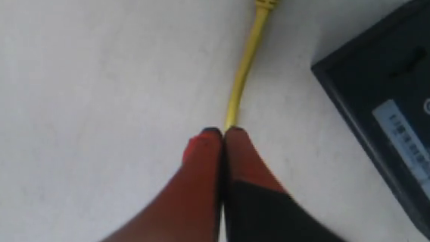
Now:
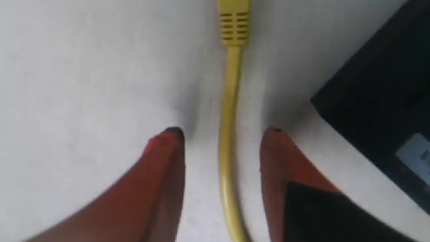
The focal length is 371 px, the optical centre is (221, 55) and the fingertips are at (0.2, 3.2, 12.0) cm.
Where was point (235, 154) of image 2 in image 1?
[242, 101]
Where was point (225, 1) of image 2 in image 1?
out of view
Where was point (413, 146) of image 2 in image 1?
[386, 109]
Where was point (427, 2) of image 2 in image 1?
[418, 5]
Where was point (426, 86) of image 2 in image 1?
[404, 66]
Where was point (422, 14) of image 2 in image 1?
[413, 12]
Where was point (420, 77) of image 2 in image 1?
[401, 58]
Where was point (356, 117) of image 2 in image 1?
[348, 79]
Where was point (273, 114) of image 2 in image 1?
[278, 73]
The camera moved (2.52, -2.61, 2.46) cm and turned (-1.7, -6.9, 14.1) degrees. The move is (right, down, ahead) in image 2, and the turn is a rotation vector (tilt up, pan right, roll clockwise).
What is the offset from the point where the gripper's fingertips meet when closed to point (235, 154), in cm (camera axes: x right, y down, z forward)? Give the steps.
Match in image 1: (242, 101)
Lens distortion: small
With the camera's turn undone = (242, 101) rotated by (1.7, 6.9, -14.1) degrees = (296, 78)
Parallax in y = 78 − 154 = -76 px
Pixels from centre = 78 − 55 = 23 px
Depth = (focal length × move down − pixels from centre × move ahead) ÷ parallax = (371 × (-2.61) − 23 × 2.46) ÷ (-76) = (-968.31 − 56.58) ÷ (-76) = -1024.89 ÷ (-76) = 13.5 cm
Right of the camera = (x − centre x) × depth ÷ focal length = (235 − 221) × 13.5 ÷ 371 = 0.5 cm
Down from the camera = (y − centre y) × depth ÷ focal length = (154 − 55) × 13.5 ÷ 371 = 3.6 cm
Offset = (right, down, depth) − fingertips = (0.5, 3.6, 13.5) − (0.2, 3.2, 12.0) = (0.3, 0.4, 1.5) cm
Would closing now pinch that exact spot? maybe
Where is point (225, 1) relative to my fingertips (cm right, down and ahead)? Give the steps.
Match in image 1: out of view, so can't triangulate
Estimated depth ≈ 11.9 cm
Right of the camera = (x − centre x) × depth ÷ focal length = (225 − 221) × 11.9 ÷ 371 = 0.1 cm
Down from the camera = (y − centre y) × depth ÷ focal length = (1 − 55) × 11.9 ÷ 371 = -1.7 cm
Offset = (right, down, depth) − fingertips = (0.1, -1.7, 11.9) − (0.2, 3.2, 12.0) = (-0.1, -4.9, -0.1) cm
Would closing now pinch that exact spot? no
